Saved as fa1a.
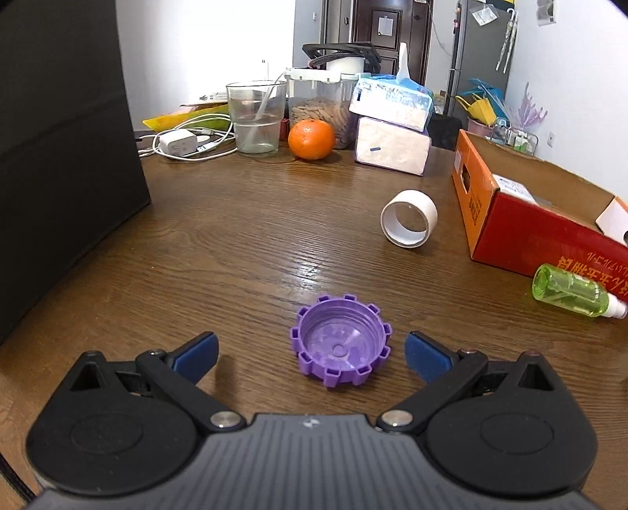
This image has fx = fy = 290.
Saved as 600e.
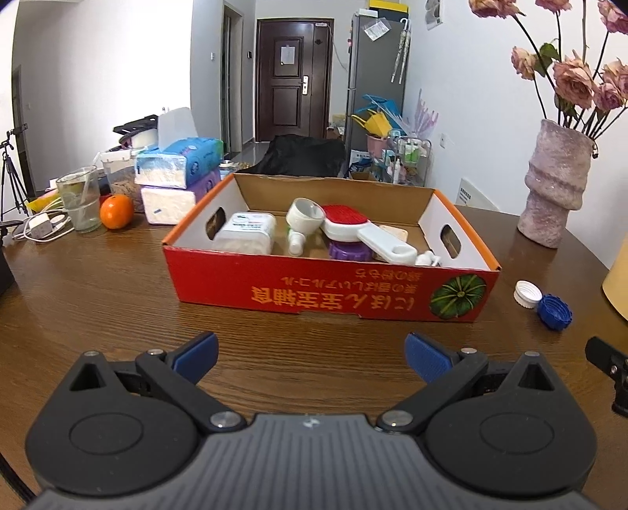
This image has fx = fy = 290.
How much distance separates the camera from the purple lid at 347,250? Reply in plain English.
The distance between the lens and the purple lid at 347,250 is 35.3 cm.
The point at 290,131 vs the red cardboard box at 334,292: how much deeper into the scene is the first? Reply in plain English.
Relative to the red cardboard box at 334,292, the point at 290,131 is further back by 407.4 cm.
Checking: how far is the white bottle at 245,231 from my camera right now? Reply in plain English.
The distance from the camera to the white bottle at 245,231 is 32.8 cm.
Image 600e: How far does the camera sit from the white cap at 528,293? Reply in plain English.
The white cap at 528,293 lies at roughly 30.0 cm from the camera.
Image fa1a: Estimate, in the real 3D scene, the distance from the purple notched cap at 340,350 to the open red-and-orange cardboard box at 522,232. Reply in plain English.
The purple notched cap at 340,350 and the open red-and-orange cardboard box at 522,232 are 17.9 cm apart.
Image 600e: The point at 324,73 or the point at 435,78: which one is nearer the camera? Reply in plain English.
Weighing the point at 324,73 against the point at 435,78 for camera distance, the nearer is the point at 435,78.
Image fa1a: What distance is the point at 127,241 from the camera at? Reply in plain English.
Measured from the camera, the point at 127,241 is 23.8 cm away.
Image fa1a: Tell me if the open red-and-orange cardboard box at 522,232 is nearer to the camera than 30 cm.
yes
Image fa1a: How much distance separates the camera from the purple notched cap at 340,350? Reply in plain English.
Relative to the camera, the purple notched cap at 340,350 sits at a depth of 15.4 cm.
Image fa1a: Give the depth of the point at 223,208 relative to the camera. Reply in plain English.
The camera is separated from the point at 223,208 by 28.2 cm.
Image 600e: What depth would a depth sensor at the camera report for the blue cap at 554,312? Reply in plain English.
The blue cap at 554,312 appears at a camera distance of 26.5 cm.
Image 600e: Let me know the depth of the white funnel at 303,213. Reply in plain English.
The distance from the camera to the white funnel at 303,213 is 38.1 cm.
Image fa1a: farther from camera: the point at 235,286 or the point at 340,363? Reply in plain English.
Depth comparison of the point at 235,286 and the point at 340,363: the farther is the point at 235,286.
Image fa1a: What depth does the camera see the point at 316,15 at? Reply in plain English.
The range from the camera to the point at 316,15 is 224.2 cm.
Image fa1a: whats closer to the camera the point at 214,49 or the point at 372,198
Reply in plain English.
Of the point at 372,198 and the point at 214,49, the one nearer the lens is the point at 372,198.
